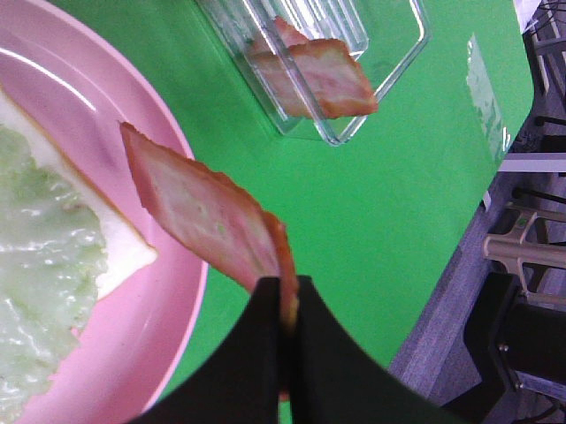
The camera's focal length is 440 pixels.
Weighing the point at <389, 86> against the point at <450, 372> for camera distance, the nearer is the point at <389, 86>.
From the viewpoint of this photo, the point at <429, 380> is 1.741m away.
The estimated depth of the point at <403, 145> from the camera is 0.385m.
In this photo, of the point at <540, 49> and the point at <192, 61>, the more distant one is the point at <540, 49>.
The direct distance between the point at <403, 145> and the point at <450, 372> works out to 1.767m.
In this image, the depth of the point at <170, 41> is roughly 0.236m.
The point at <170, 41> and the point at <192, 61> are 0.015m apart.
